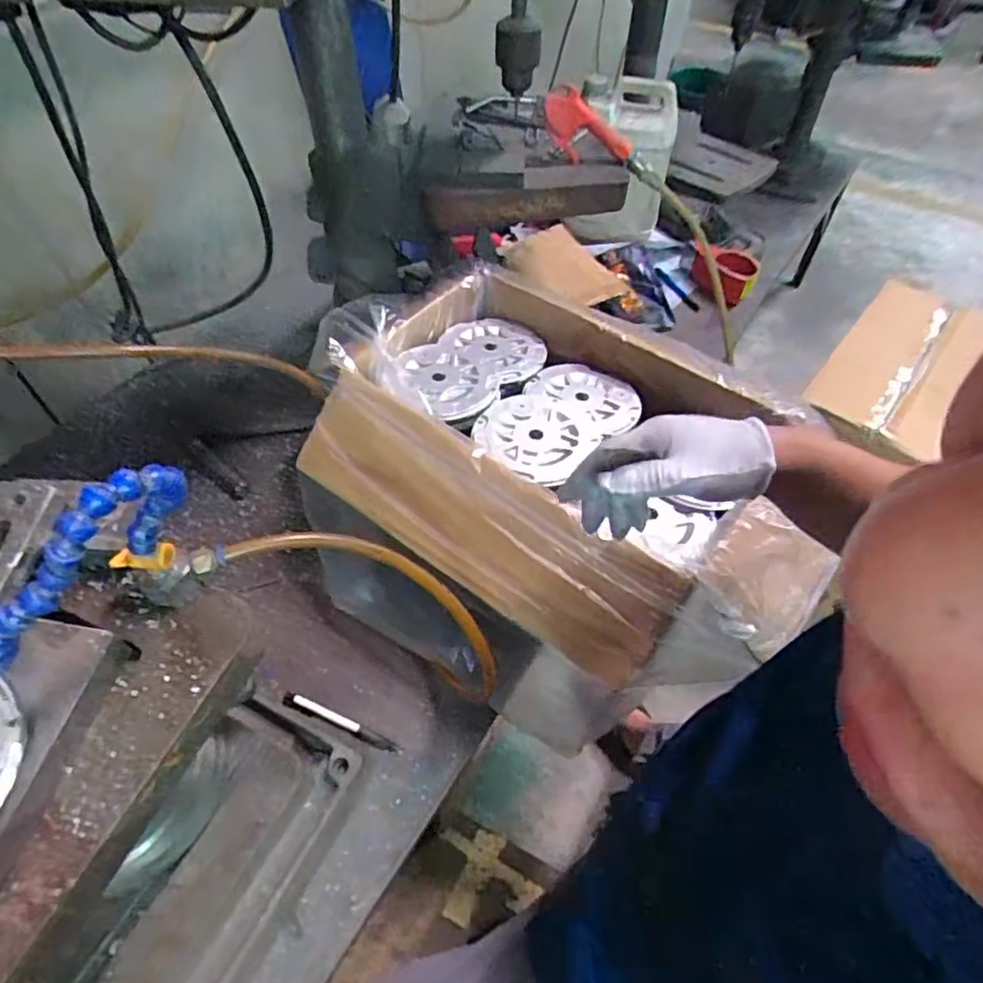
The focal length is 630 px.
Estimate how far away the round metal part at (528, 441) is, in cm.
69.3
